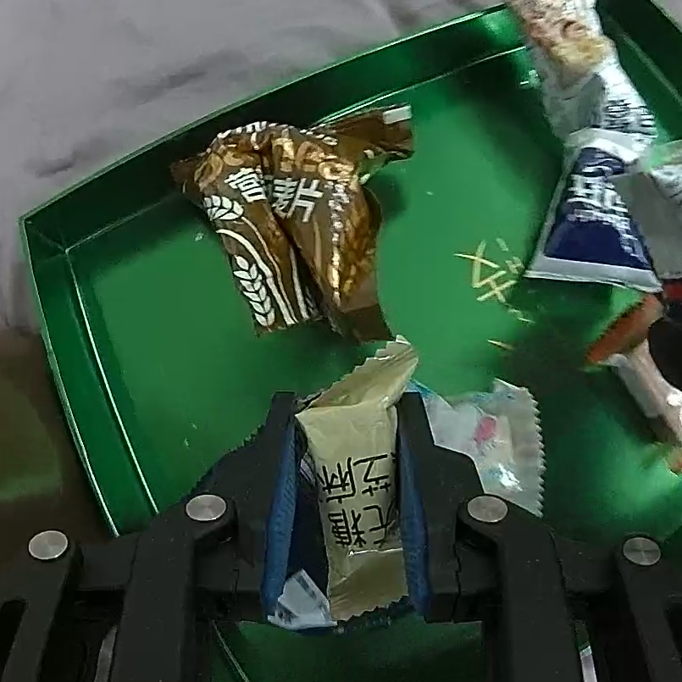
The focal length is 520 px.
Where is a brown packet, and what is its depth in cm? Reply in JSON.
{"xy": [287, 228], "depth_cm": 14.7}
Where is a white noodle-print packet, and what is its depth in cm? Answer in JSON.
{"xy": [568, 42], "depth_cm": 16.6}
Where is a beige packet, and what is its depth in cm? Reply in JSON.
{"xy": [359, 500], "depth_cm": 10.0}
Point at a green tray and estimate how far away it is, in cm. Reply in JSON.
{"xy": [59, 245], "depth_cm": 18.7}
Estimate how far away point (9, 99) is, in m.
0.20
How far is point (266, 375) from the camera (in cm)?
17.4
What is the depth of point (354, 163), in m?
0.15
